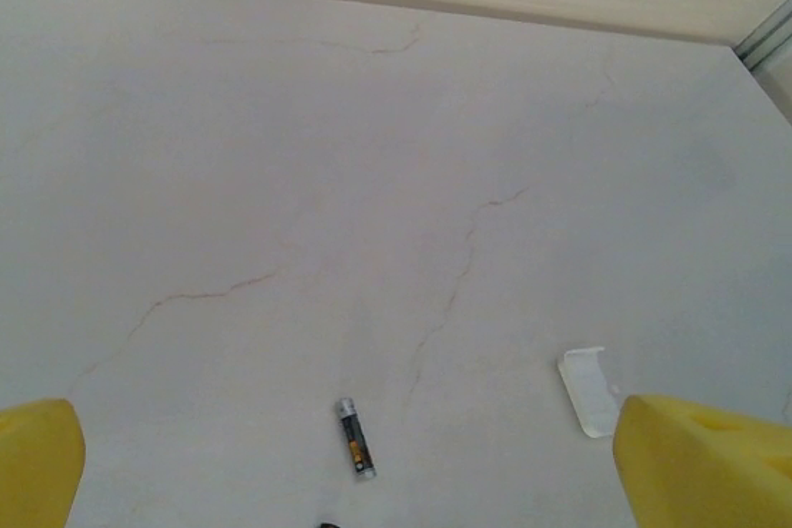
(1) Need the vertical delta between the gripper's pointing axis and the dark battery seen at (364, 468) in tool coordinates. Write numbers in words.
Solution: Down by seventeen centimetres
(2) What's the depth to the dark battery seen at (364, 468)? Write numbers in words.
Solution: Twenty-nine centimetres
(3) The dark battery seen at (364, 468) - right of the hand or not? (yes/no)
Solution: Yes
